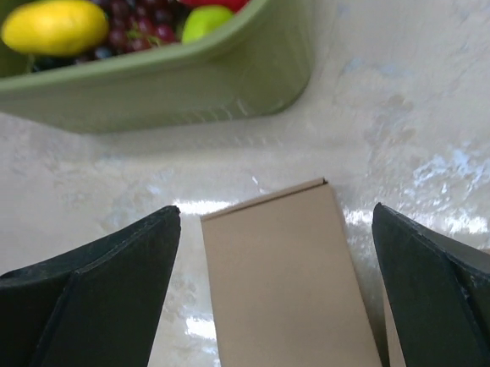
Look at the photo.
Question: Give me the fingertip distance to the box at [289, 308].
Options: 16.8 centimeters | 30.4 centimeters
Answer: 16.8 centimeters

